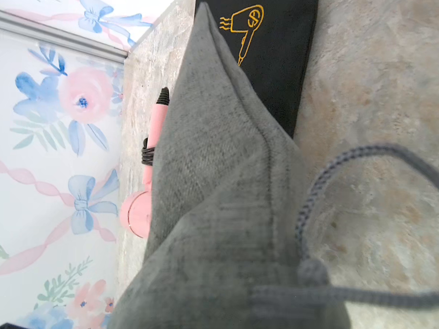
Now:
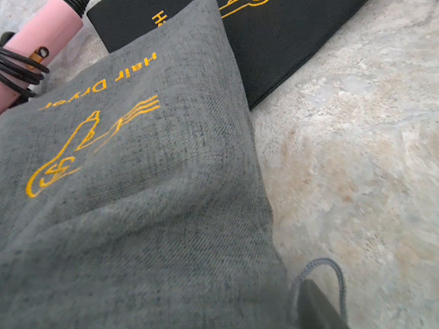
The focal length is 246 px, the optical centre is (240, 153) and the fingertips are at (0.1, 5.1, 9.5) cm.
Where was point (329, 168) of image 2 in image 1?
[345, 89]
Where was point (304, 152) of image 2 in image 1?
[323, 91]
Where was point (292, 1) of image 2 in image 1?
[274, 3]
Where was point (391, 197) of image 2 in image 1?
[399, 78]
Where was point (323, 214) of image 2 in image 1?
[354, 124]
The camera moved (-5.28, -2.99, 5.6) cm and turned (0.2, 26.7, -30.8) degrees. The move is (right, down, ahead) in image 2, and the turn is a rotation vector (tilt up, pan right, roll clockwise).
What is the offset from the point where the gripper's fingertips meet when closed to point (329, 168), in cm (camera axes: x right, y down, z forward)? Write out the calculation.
Match in image 1: (345, 89)
Lens distortion: small
Without the rotation = (345, 89) rotated by (-0.2, -26.7, 30.8) degrees = (245, 124)
Shift in x = 245 - 329 = -84 px
Pixels from centre = 245 - 240 = 5 px
Depth = (focal length * move right - pixels from centre * move ahead) / shift = (246 * (-5.28) - 5 * 5.6) / (-84) = (-1298.88 - 28) / (-84) = -1326.88 / (-84) = 15.8 cm
Right of the camera = (x - centre x) * depth / focal length = (329 - 240) * 15.8 / 246 = 5.7 cm
Down from the camera = (y - centre y) * depth / focal length = (168 - 153) * 15.8 / 246 = 1.0 cm
From the fingertips = (right, down, depth) - fingertips = (5.7, 1.0, 15.8) - (0.1, 5.1, 9.5) = (5.6, -4.1, 6.3) cm
Between the fingers? no
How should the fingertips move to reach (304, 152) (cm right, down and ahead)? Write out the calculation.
Match in image 1: (323, 91)
Lens distortion: small
Without the rotation = (323, 91) rotated by (-0.2, -26.7, 30.8) degrees = (229, 115)
Shift in x = 229 - 304 = -75 px
Pixels from centre = 229 - 240 = -11 px
Depth = (focal length * move right - pixels from centre * move ahead) / shift = (246 * (-5.28) - (-11) * 5.6) / (-75) = (-1298.88 - (-61.6)) / (-75) = -1237.28 / (-75) = 16.5 cm
Right of the camera = (x - centre x) * depth / focal length = (304 - 240) * 16.5 / 246 = 4.3 cm
Down from the camera = (y - centre y) * depth / focal length = (152 - 153) * 16.5 / 246 = -0.1 cm
From the fingertips = (right, down, depth) - fingertips = (4.3, -0.1, 16.5) - (0.1, 5.1, 9.5) = (4.2, -5.2, 7.0) cm
Between the fingers? no
